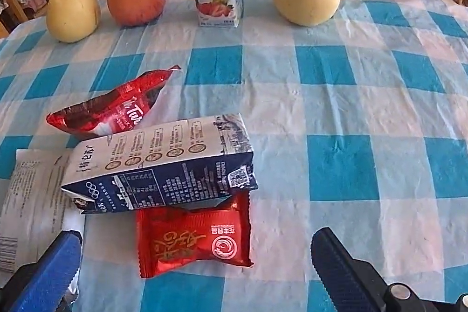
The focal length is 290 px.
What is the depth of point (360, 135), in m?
0.210
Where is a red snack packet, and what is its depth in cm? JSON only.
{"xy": [194, 218], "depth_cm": 18.2}
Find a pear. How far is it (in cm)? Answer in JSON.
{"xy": [73, 15], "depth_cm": 32.0}
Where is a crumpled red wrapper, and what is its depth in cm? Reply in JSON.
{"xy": [113, 110], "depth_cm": 22.1}
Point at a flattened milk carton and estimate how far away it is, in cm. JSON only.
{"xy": [159, 162], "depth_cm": 17.8}
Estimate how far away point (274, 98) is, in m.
0.245
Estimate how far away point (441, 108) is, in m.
0.204
